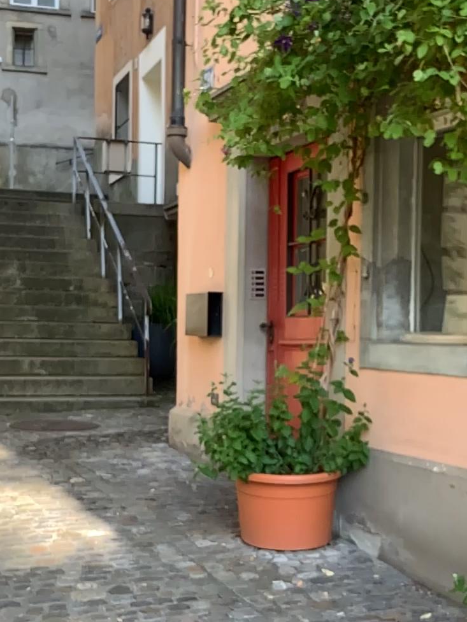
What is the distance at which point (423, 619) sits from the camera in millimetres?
3759

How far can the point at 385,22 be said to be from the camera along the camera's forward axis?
3.39 meters

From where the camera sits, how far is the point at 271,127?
15.2 ft

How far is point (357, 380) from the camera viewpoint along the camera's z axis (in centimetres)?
487

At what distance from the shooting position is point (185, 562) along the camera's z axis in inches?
173

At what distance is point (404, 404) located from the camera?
4.48 m

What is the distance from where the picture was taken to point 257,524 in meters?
4.60

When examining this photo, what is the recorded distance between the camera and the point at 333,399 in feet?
15.2

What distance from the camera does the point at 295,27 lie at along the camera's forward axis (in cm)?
440
